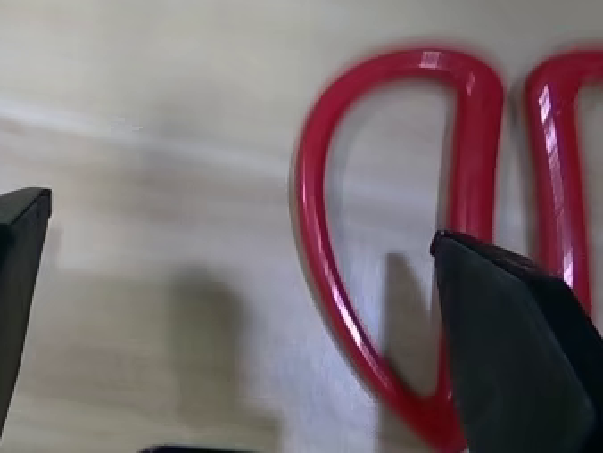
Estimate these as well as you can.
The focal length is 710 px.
The red-handled scissors at column 557, row 182 appear at a camera distance of 140 millimetres.
The distance from point column 487, row 43 to the red-handled scissors at column 557, row 182 is 31 millimetres.
Of point column 84, row 271 and point column 13, row 241, the one in front from the camera's view is point column 13, row 241.
Along the camera's viewing axis, point column 487, row 43 is 147 millimetres out.
The depth at point column 280, row 122 is 145 millimetres.
The camera sees point column 502, row 145 at a depth of 148 millimetres.
By my estimate, point column 359, row 63 is 146 millimetres from the camera.
